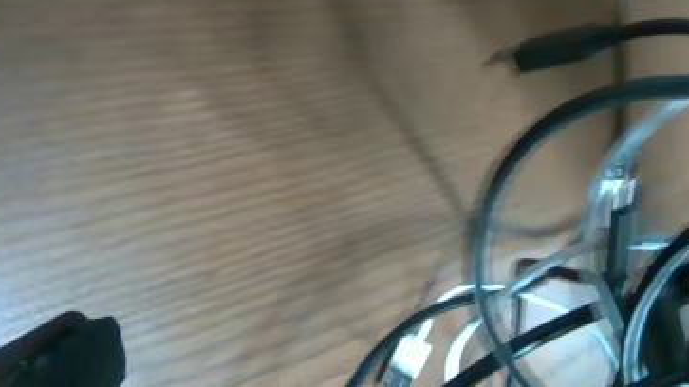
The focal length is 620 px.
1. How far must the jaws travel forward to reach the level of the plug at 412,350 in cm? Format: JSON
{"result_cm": 13.7}
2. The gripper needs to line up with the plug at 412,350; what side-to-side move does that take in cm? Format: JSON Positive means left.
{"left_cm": -0.5}
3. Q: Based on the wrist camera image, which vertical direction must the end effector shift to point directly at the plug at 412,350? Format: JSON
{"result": "down"}
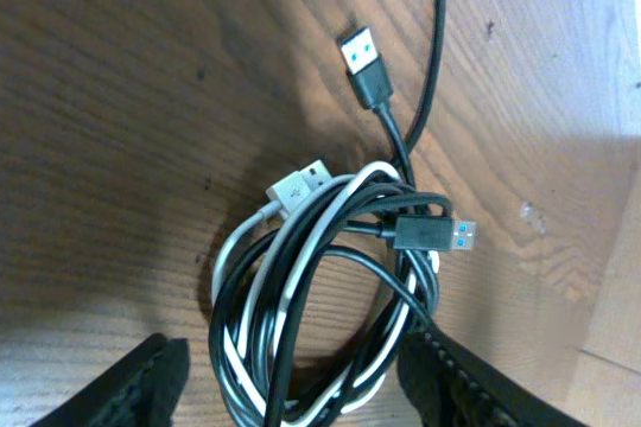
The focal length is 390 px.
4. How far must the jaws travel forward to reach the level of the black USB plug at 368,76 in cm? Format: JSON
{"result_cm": 9.0}
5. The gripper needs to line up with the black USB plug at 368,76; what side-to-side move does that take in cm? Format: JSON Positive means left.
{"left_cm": -3.4}
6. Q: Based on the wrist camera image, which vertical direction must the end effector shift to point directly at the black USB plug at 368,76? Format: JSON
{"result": "up"}
